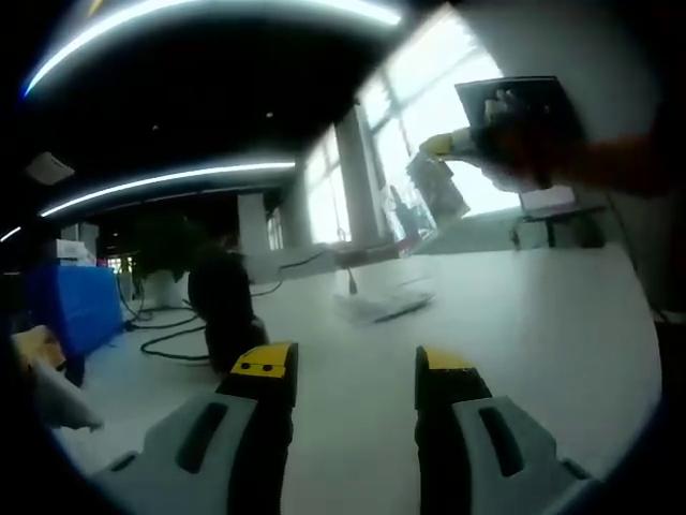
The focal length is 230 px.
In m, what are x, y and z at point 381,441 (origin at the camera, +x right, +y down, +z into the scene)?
(0.022, 0.125, 0.118)

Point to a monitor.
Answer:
[515,107]

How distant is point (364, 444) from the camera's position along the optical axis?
0.385 feet

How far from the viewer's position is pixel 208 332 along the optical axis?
0.690 ft

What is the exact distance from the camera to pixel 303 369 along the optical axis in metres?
0.25

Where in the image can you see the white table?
[536,322]

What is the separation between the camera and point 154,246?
1.419 feet

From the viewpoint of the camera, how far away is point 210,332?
208mm

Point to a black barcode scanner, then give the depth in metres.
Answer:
(223, 309), 0.207 metres

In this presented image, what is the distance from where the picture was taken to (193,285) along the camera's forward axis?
20.1cm

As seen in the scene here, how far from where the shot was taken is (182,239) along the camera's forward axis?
0.48m

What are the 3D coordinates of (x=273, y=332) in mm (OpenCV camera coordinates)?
(-135, 130, 375)

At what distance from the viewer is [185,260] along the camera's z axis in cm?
50.1
